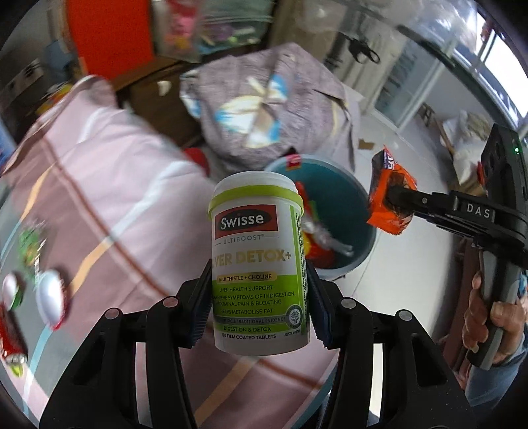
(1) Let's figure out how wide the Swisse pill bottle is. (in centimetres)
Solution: 4.4 centimetres
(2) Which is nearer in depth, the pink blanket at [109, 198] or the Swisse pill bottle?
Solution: The Swisse pill bottle
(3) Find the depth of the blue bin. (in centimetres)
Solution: 32.1 centimetres
